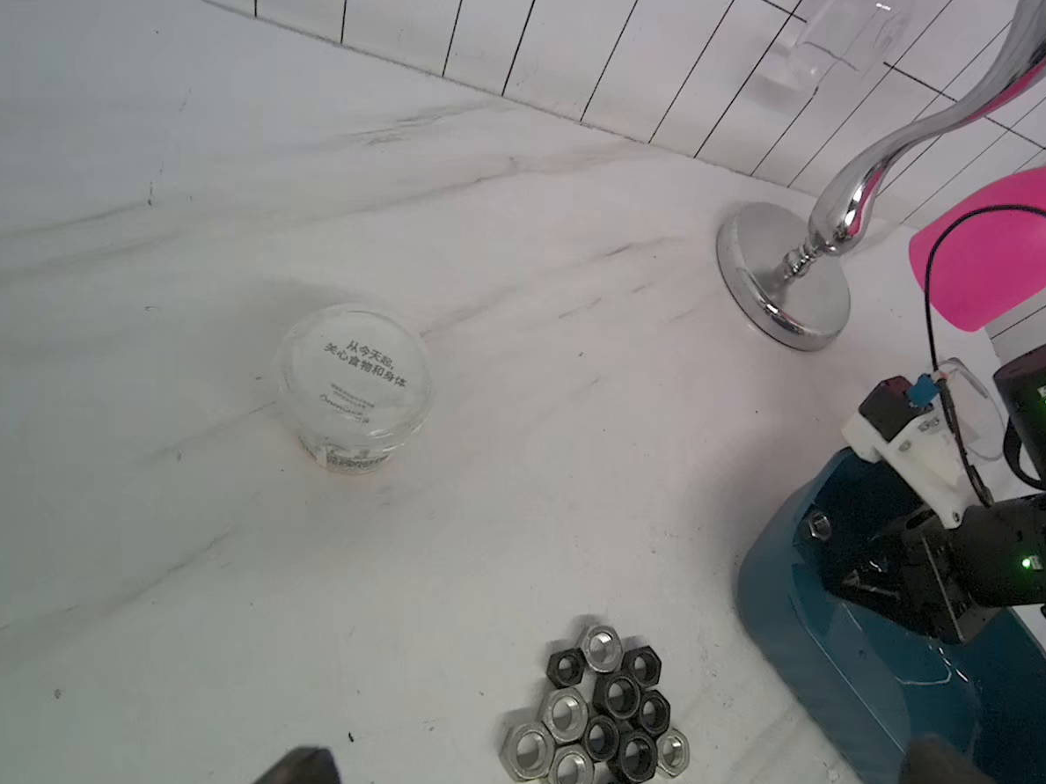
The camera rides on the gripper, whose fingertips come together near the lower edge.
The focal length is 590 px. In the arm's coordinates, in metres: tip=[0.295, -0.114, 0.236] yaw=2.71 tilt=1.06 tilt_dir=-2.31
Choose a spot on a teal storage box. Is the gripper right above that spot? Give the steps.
Teal storage box: pixel (796, 651)
Going straight down, the gripper lands at: (368, 781)
Gap right in the picture: about 0.225 m
Gap up in the picture: about 0.064 m
Picture right, in the arm's axes = (cos(yaw), sin(yaw)) = (cos(2.71), sin(2.71)) = (-0.908, 0.418)
Picture up, in the arm's axes = (-sin(yaw), cos(yaw)) = (-0.418, -0.908)
Move = gap right * picture right + gap up * picture up = 0.225 * (-0.908, 0.418) + 0.064 * (-0.418, -0.908) = (-0.231, 0.036) m
Target = tip + move = (0.295, -0.114) + (-0.231, 0.036) = (0.064, -0.078) m
Length of the move = sqrt((-0.231)^2 + 0.036^2) = 0.234 m
Lined up (within 0.02 m)? 0.234 >= 0.02, so no
